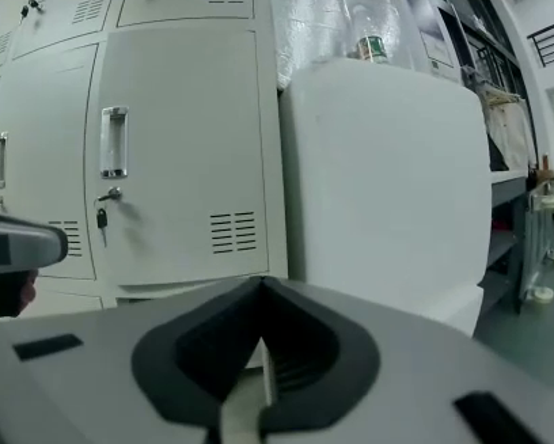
**How far into the scene is the white block located at (389, 186), counting from the camera, in meters?**
0.315

**Which would the camera see as farther away: the point at (428, 255) or the point at (310, 90)?**
point at (428, 255)

**From where the camera is, is the point at (175, 192) the more distant one compared to the point at (349, 268)?**
No

**Which is the far one, the point at (122, 53) or the point at (265, 23)?**
point at (265, 23)

**In this photo, does the point at (211, 37) lie less than 0.16 m from the point the shot was taken from?**
No

**The point at (175, 192) is how far from the white block located at (389, 186), in meters?**
0.334

